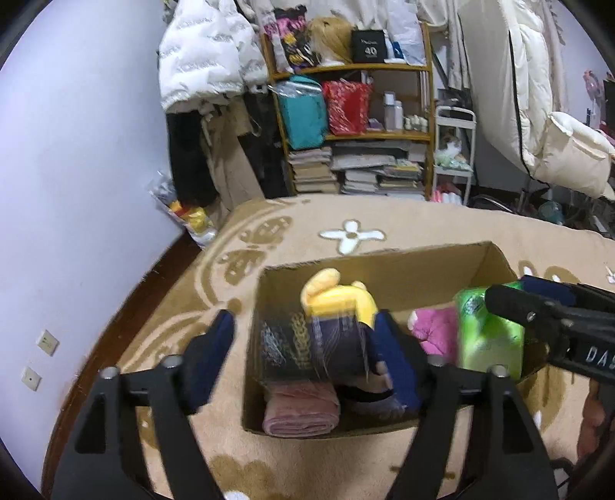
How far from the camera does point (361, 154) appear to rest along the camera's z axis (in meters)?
1.038

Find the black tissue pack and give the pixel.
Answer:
(308,346)

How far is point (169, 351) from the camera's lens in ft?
0.914

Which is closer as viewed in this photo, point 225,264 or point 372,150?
point 225,264

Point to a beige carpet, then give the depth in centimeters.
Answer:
[404,223], 42.1 centimeters

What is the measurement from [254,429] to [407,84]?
1.329m

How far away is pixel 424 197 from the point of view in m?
1.045

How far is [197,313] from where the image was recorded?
33.4cm

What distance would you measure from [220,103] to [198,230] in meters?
0.617

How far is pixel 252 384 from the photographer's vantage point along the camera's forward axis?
0.146 m

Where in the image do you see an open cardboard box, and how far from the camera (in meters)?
(388, 269), 0.216 meters

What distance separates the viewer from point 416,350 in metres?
0.076

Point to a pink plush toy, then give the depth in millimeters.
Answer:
[434, 327], 169 millimeters

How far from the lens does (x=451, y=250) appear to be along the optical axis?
0.198 metres

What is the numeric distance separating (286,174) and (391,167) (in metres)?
0.506

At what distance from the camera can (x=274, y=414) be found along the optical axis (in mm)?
115

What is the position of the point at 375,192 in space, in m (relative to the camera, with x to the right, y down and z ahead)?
(0.345, -0.287, 1.094)

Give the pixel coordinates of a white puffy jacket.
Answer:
[208,54]

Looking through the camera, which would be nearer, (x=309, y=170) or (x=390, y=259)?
(x=390, y=259)

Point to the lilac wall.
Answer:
(77, 173)

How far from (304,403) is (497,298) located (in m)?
0.135

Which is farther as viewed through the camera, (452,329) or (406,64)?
(406,64)

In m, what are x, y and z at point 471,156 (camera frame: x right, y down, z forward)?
(0.745, -0.423, 0.804)
